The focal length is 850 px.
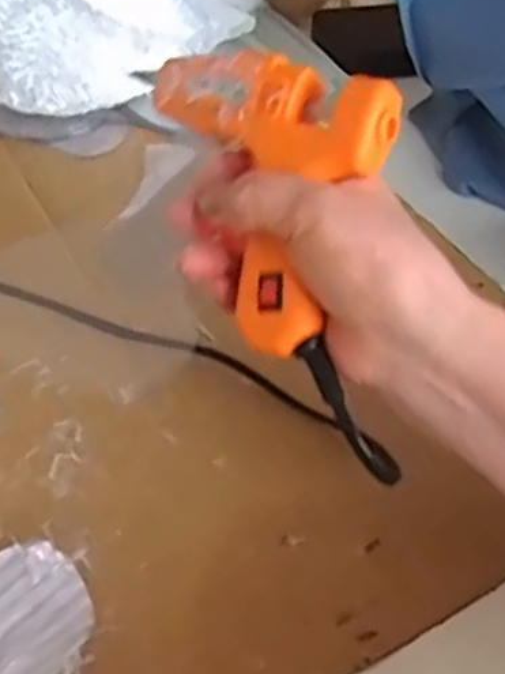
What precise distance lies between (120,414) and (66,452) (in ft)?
0.101

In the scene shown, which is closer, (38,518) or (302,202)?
(302,202)

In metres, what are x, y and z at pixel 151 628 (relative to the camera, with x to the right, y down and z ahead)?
(-0.037, 0.108, 0.330)

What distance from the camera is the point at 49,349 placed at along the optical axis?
422 millimetres

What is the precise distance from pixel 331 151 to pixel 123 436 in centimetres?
16.0

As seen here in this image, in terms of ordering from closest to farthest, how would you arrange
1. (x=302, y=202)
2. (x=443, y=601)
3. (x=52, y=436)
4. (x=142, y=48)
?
(x=302, y=202), (x=443, y=601), (x=52, y=436), (x=142, y=48)

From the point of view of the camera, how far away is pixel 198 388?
1.335ft

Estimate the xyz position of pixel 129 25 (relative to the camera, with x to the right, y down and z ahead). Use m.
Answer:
(-0.078, -0.197, 0.528)

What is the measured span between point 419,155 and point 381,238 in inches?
11.07

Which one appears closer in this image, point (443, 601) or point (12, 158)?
point (443, 601)

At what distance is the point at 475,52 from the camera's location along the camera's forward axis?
44.2 cm

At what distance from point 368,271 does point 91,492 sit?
0.156 metres

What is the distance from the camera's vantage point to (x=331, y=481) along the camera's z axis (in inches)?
14.76

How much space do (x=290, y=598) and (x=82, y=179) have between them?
0.973ft

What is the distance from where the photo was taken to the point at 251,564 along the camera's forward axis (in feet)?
1.157

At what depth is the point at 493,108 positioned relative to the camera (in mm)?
477

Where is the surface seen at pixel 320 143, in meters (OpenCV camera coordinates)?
(0.027, -0.076, 0.329)

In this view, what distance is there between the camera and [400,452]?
37.1 centimetres

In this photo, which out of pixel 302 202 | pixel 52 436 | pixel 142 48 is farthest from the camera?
pixel 142 48

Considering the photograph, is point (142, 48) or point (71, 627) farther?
point (142, 48)

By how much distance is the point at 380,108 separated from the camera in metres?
0.320

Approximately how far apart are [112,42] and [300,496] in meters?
0.321

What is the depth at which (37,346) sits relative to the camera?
16.60 inches
